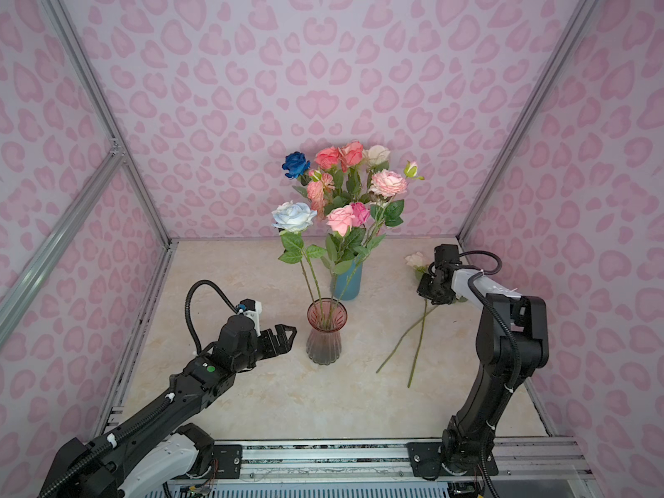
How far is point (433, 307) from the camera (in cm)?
100.8
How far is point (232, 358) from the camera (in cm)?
61.1
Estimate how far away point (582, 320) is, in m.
0.758
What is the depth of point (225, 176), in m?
1.056
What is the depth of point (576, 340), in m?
0.780
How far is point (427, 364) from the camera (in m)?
0.903
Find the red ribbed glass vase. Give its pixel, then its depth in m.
(326, 317), 0.823 m
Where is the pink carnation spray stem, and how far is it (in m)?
(317, 189), 0.763 m
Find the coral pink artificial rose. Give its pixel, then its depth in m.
(326, 157), 0.814 m
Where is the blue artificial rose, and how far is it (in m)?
(296, 165), 0.793 m
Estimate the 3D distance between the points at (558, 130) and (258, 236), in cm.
98.5
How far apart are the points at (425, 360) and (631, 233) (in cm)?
54.2
